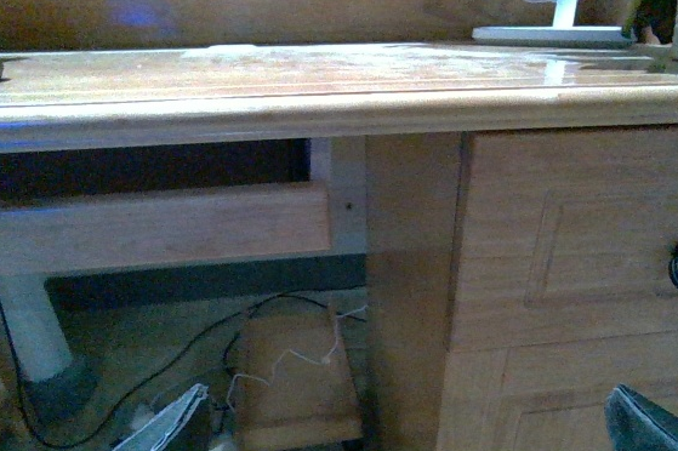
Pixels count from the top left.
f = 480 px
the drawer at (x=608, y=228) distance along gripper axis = 29 centimeters
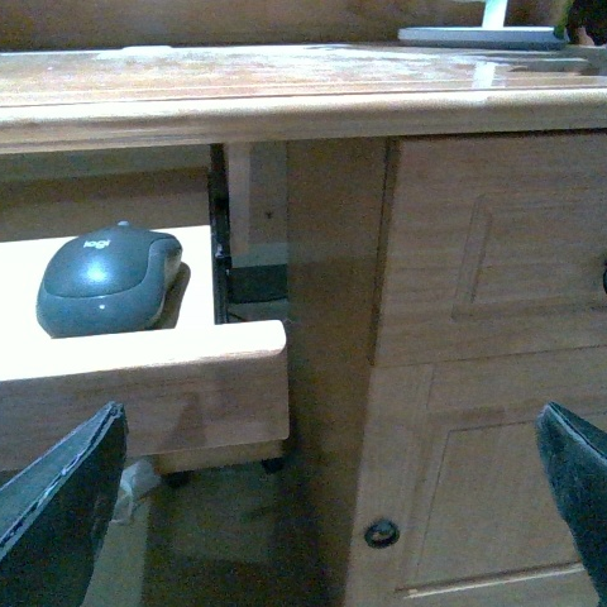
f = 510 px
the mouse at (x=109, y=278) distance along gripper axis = 11 centimeters
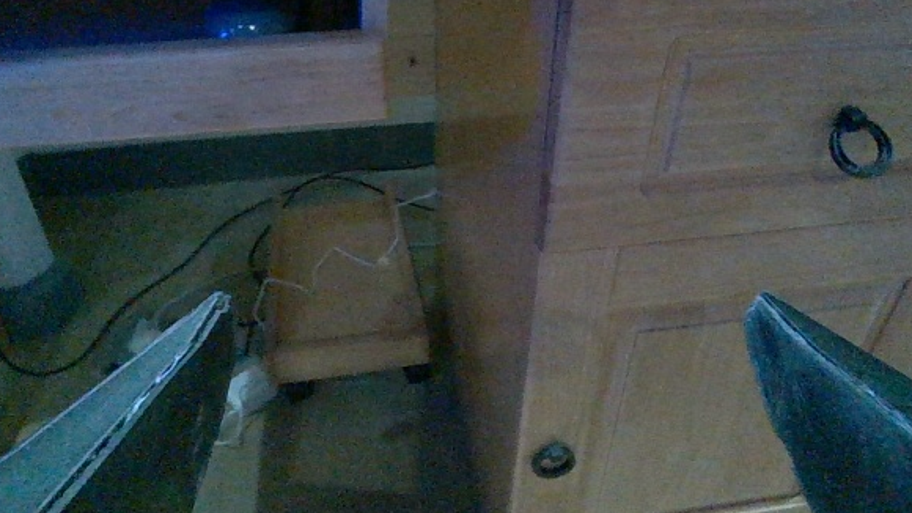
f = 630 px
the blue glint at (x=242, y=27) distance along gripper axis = 24 centimeters
